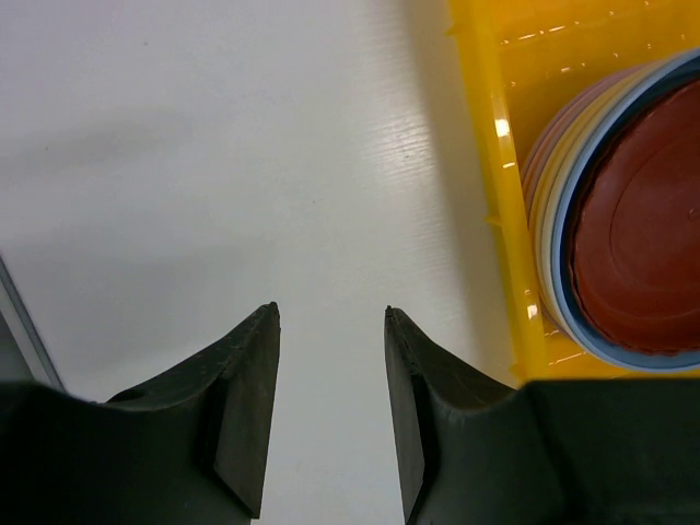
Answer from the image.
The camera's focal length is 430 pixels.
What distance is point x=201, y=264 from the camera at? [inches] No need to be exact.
12 inches

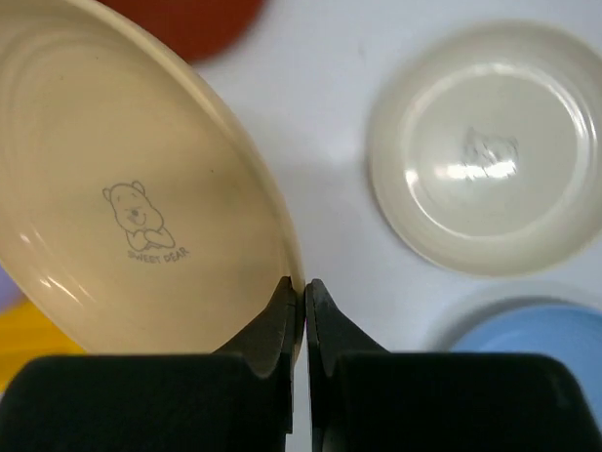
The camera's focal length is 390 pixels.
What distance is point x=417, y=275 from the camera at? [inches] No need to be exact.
13 inches

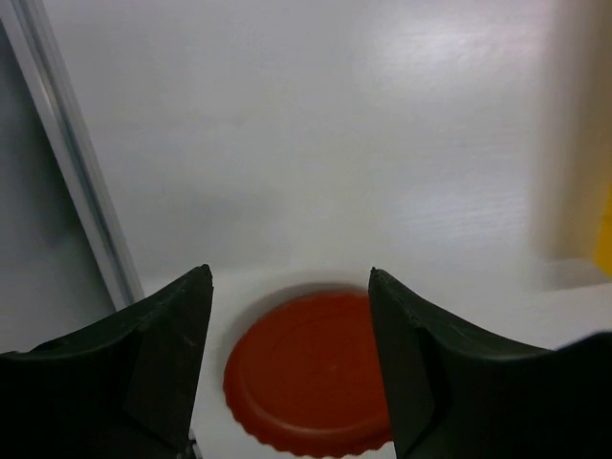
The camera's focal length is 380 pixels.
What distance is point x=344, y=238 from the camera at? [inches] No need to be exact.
10 inches

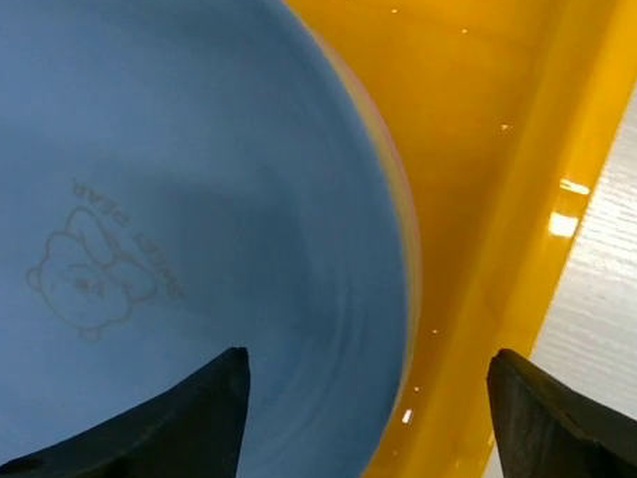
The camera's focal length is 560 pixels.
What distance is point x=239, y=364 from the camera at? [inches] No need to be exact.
5 inches

